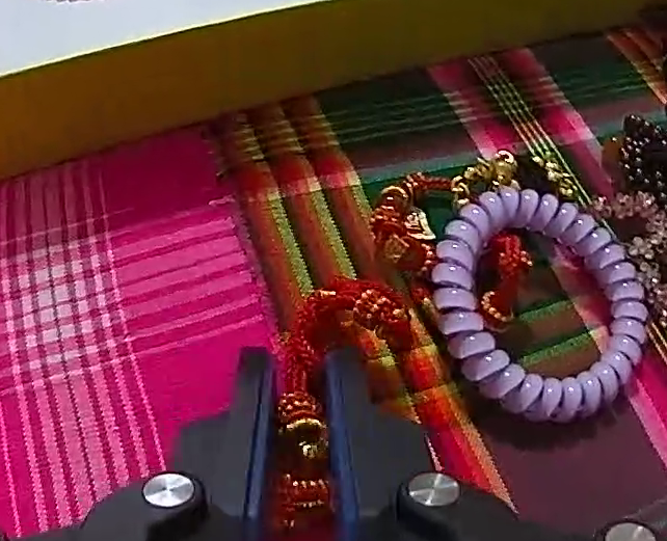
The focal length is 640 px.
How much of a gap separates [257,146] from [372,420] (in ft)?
0.29

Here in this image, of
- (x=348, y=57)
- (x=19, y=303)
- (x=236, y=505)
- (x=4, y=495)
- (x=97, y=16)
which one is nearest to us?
(x=236, y=505)

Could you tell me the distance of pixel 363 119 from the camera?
0.565 ft

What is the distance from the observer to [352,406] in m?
0.10

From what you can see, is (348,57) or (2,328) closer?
(2,328)

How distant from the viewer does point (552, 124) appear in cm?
17.8

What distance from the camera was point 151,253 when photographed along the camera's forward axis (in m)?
0.14

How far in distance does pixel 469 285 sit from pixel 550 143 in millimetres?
66

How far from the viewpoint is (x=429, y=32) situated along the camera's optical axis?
0.17m

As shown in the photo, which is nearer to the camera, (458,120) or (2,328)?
(2,328)

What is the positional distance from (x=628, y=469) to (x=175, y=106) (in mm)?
140

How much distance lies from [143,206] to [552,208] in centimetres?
9.8

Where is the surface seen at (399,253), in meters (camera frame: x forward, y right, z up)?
(0.141, 0.015, 0.004)

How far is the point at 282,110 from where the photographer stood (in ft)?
0.56

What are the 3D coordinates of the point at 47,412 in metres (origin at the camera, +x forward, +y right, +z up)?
(0.122, -0.059, -0.031)

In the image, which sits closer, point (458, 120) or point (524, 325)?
point (524, 325)

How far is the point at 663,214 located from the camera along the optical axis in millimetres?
146

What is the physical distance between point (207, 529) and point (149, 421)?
0.05 meters

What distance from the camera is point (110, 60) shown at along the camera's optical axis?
13.5 cm

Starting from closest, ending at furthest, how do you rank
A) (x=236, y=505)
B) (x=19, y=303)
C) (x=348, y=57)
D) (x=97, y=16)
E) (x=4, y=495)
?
1. (x=236, y=505)
2. (x=4, y=495)
3. (x=19, y=303)
4. (x=348, y=57)
5. (x=97, y=16)

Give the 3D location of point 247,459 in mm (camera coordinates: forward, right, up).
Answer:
(90, -12, -28)

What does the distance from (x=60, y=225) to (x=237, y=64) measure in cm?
6.0

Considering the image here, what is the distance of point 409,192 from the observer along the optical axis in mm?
154
